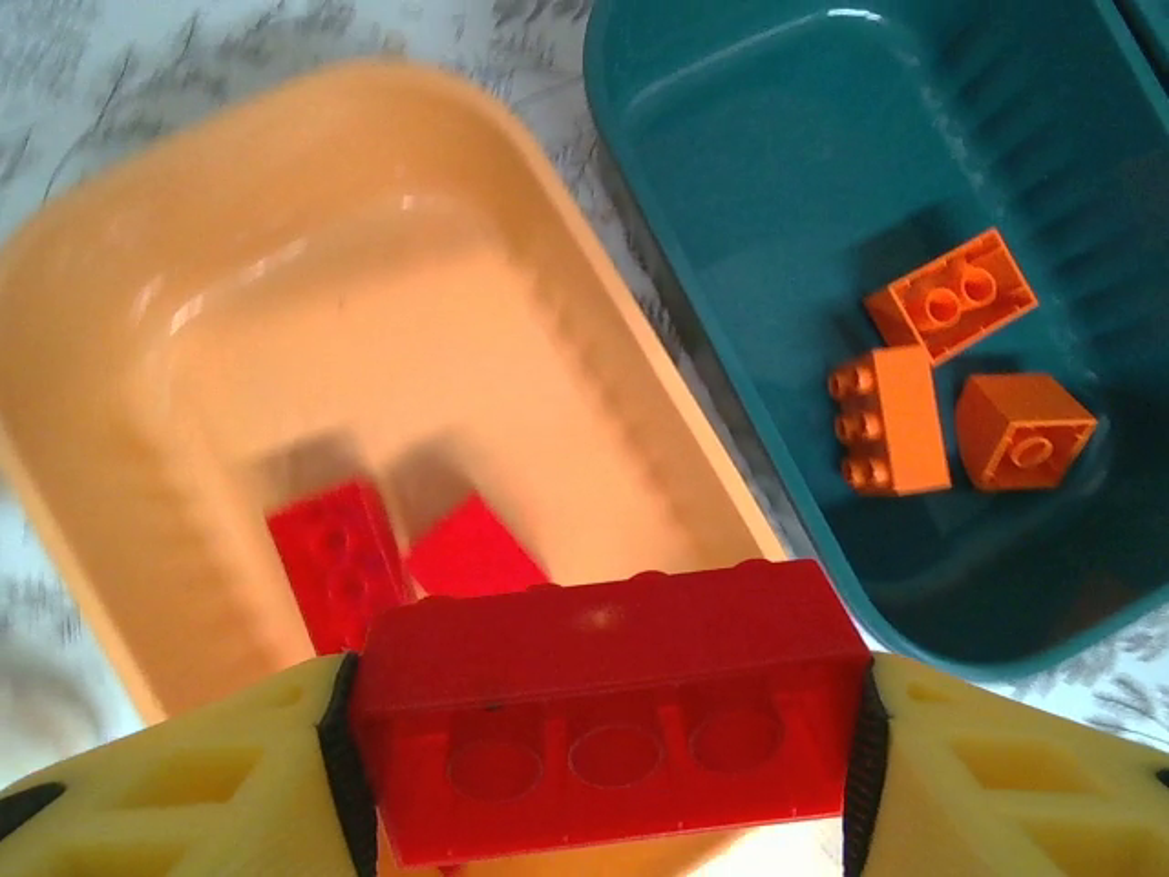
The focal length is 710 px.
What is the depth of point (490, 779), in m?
0.09
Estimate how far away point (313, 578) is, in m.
0.22
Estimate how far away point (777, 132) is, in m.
0.27
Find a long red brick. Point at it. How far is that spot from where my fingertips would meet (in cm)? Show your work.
Where the fingertips would meet: pixel (604, 700), depth ~ 9.4 cm
Long red brick: pixel (612, 686), depth ~ 8.3 cm
Ahead = object depth - fingertip depth = 8.3 - 9.4 = -1.1 cm
Right of the fingertips ~ 0.1 cm
Down from the fingertips ~ -0.6 cm
Total distance = sqrt(ahead**2 + right**2 + down**2) = sqrt((-1.1)**2 + 0.1**2 + (-0.6)**2) = 1.3 cm
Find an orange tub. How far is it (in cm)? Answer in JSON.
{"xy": [110, 366], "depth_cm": 21.6}
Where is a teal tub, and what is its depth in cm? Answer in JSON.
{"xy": [768, 128], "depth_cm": 27.2}
